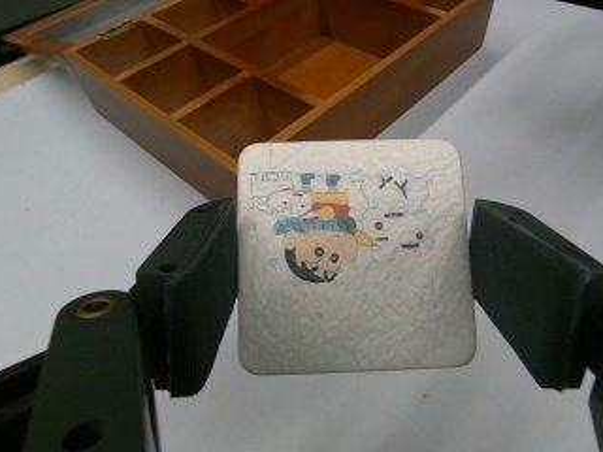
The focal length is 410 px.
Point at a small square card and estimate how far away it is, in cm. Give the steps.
Position in the image: (357, 290)
Opposite edges: (350, 142), (358, 370)
Apparent span = sqrt((358 - 350)^2 + (370 - 142)^2) = 228 px
True span: about 5.3 cm
Distance from the camera = focal length * true span / apparent span = 410 * 5.3 / 228 = 9.5 cm
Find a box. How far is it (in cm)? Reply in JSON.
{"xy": [298, 70], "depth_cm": 33.6}
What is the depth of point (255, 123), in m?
0.27
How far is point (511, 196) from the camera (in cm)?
24.4
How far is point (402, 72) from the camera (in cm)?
26.4
